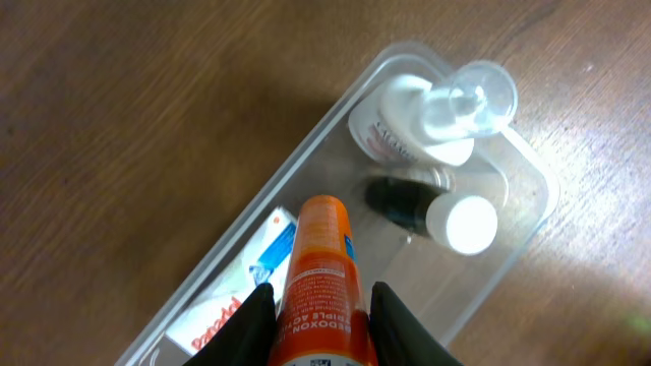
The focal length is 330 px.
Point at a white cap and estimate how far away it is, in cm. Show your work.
Position in the image: (462, 215)
Opposite edges: (426, 219), (496, 228)
Apparent span = √((496 − 426)² + (228 − 219)²) = 71 px
Real span ≈ 3.4 cm
Depth = focal length × real span / apparent span = 330 × 3.4 / 71 = 15.8 cm
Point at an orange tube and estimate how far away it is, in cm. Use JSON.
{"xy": [321, 336], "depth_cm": 7.1}
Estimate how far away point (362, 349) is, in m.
0.072
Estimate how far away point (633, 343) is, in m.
0.314
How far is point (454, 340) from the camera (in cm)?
29.3
